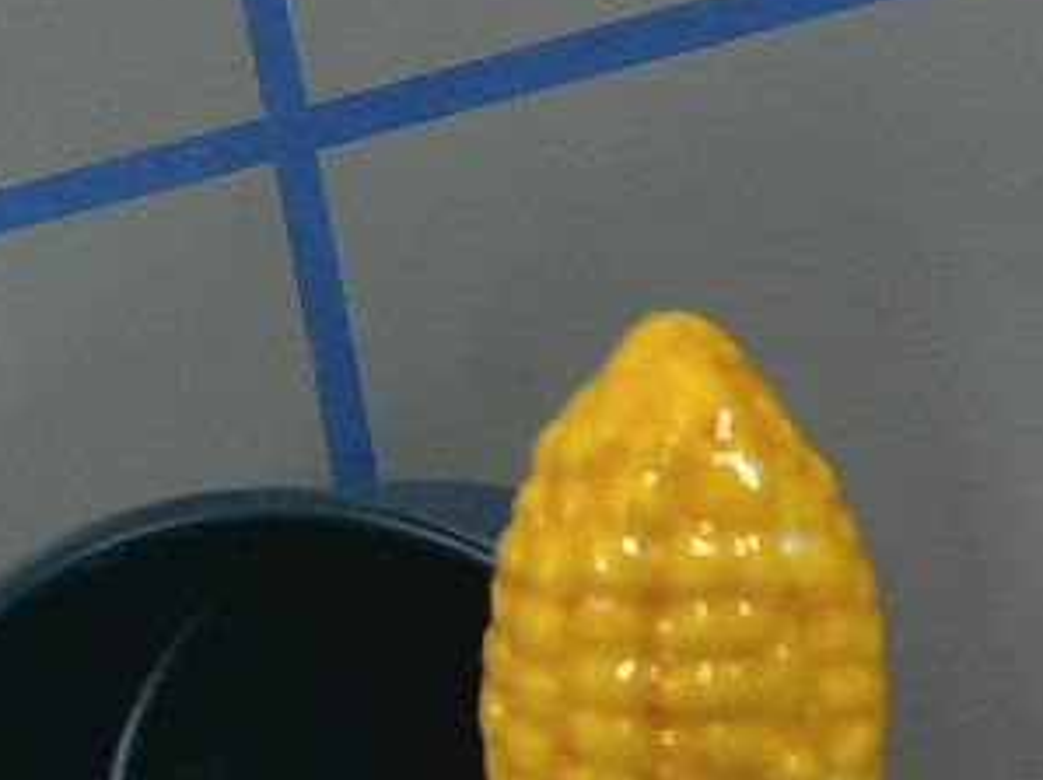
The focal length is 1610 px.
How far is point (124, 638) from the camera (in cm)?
32.5
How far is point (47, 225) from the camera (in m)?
0.362
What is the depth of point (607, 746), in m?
0.137
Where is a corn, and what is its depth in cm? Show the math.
Pixel: (687, 697)
Endpoints: (484, 659), (883, 659)
Apparent size = 883 − 484 = 399 px
Actual size ≈ 3.6 cm
Depth = focal length × actual size / apparent size = 1610 × 3.6 / 399 = 14.5 cm
